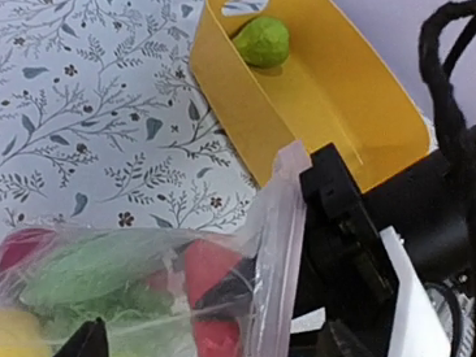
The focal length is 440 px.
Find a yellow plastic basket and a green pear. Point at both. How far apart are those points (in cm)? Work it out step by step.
Yellow plastic basket: at (336, 92), depth ~ 62.1 cm
Green pear: at (260, 43), depth ~ 58.8 cm
Gap in the image plane ~ 13.0 cm
Depth gap = 62.1 - 58.8 = 3.3 cm
Distance = sqrt(gap in the image plane**2 + depth gap**2) = sqrt(13.0**2 + 3.3**2) = 13.4 cm
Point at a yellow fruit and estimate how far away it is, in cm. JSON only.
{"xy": [5, 352], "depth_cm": 26.7}
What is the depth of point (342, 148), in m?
0.59
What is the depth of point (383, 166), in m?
0.54
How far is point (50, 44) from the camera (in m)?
0.53
